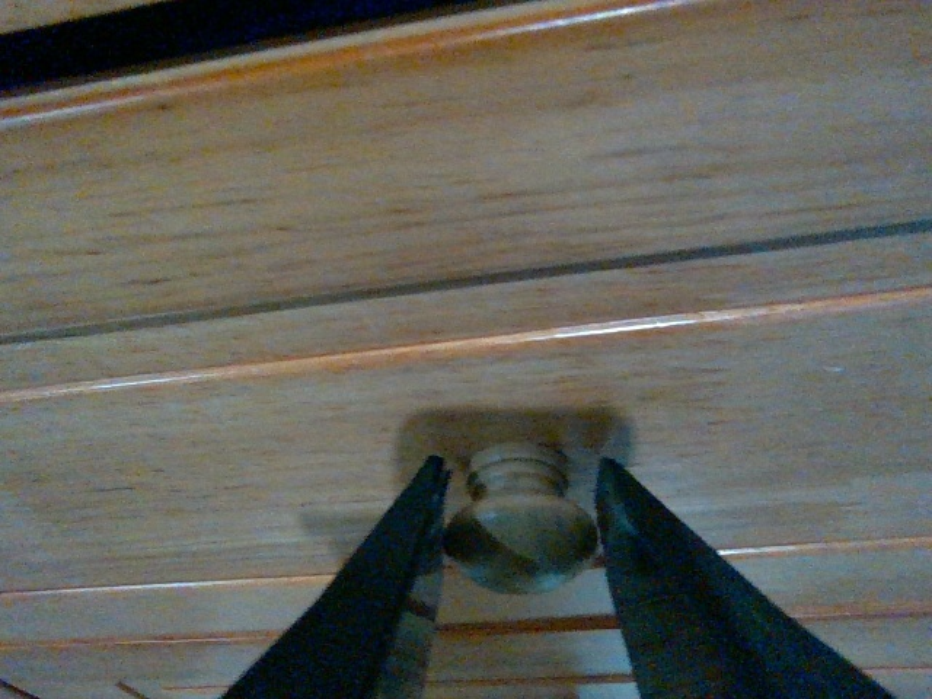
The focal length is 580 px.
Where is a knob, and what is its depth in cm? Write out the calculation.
Pixel: (519, 530)
Edges: (521, 441), (521, 593)
Span in pixels = 593 - 441 = 152 px
True span ≈ 2.4 cm
Depth = focal length × true span / span in pixels = 580 × 2.4 / 152 = 9.2 cm
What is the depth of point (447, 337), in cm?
8.5
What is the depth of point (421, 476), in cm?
8.8
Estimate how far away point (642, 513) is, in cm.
8.2
